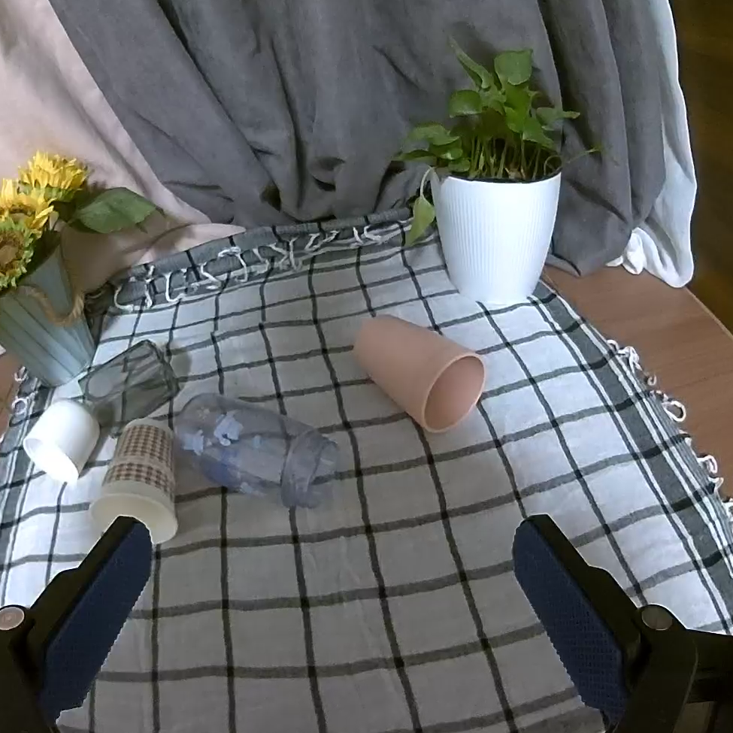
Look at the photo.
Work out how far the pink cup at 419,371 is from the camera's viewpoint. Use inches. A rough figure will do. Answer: around 14 inches
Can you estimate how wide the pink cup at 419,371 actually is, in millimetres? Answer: around 70 millimetres
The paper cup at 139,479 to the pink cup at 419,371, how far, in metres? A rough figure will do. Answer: around 0.24 metres
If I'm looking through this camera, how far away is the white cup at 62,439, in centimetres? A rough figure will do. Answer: around 40 centimetres
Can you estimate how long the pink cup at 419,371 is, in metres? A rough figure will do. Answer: around 0.12 metres
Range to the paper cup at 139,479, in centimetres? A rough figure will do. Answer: around 34 centimetres
